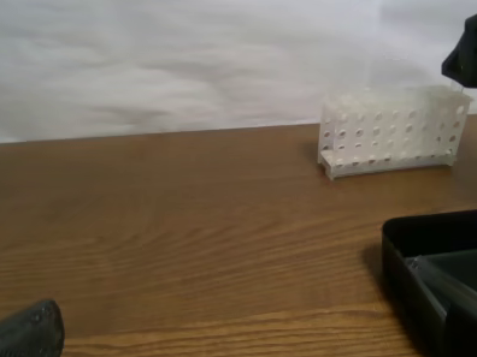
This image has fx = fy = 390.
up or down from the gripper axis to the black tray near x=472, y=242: Down.
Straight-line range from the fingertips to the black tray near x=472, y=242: 345 millimeters.
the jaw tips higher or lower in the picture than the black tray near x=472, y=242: Lower.
